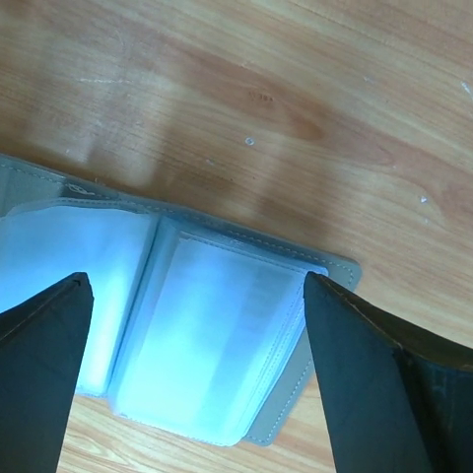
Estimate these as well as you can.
Do you know how far the fingertips are from the grey card holder near (5, 182)? Roughly 7.5 centimeters
